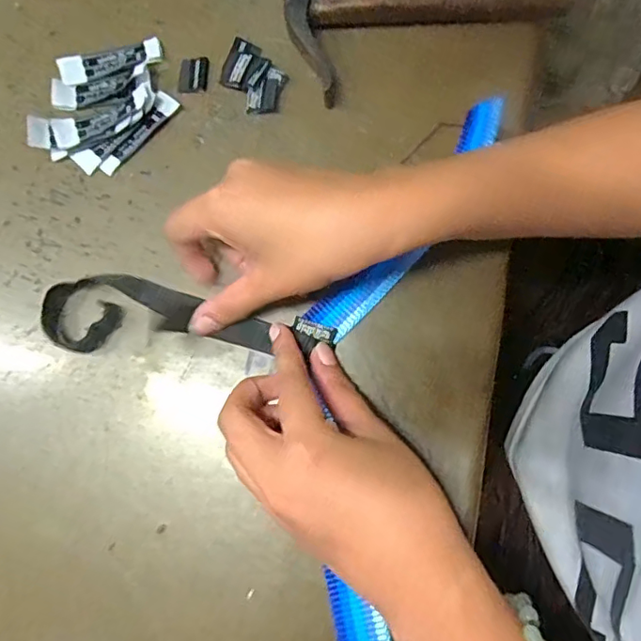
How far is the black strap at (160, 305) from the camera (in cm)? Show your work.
Endpoints: (40, 325), (270, 325)
Real span: about 12.8 cm
Span in the image = 270 - 40 = 230 px
Focal length: about 540 px
Distance = focal length * real span / span in the image = 540 * 12.8 / 230 = 30.1 cm
